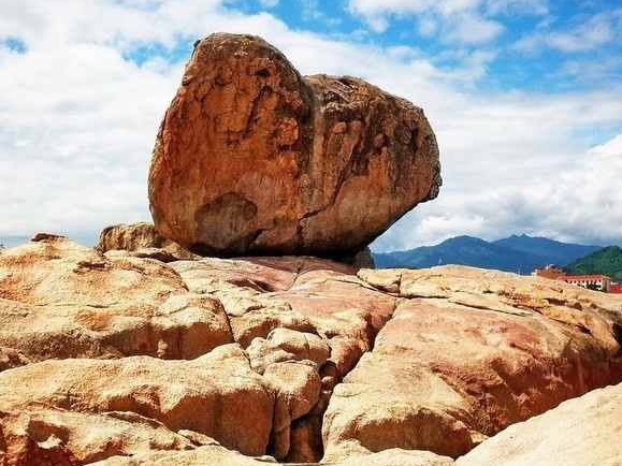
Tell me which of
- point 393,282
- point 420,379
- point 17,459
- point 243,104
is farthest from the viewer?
point 243,104

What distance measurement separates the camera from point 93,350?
8.19 metres

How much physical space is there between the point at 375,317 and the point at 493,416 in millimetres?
2455

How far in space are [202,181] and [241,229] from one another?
147cm

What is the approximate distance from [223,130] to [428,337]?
7.96m

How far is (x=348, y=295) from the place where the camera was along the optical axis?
496 inches

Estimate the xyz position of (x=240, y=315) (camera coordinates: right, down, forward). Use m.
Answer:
(-0.98, 1.13, 10.01)

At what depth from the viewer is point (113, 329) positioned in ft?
28.0

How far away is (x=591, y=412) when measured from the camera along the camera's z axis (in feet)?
23.4

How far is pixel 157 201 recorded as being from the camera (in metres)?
16.9

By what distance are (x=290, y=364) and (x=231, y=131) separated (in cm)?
936

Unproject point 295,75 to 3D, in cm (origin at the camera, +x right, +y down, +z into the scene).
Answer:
(-36, -378, 1746)

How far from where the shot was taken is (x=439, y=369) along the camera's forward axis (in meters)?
10.5

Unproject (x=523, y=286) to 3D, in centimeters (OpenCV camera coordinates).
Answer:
(404, 101, 1398)

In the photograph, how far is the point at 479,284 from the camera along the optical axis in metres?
13.8

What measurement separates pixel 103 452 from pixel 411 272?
9.56 meters

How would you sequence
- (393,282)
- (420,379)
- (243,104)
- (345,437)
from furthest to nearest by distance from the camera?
(243,104), (393,282), (420,379), (345,437)

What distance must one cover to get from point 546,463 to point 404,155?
43.8ft

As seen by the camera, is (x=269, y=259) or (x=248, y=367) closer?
(x=248, y=367)

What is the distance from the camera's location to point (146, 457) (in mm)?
5134

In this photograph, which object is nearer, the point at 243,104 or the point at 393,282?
the point at 393,282

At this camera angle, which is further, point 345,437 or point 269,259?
point 269,259

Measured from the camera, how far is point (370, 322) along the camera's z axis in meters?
11.5
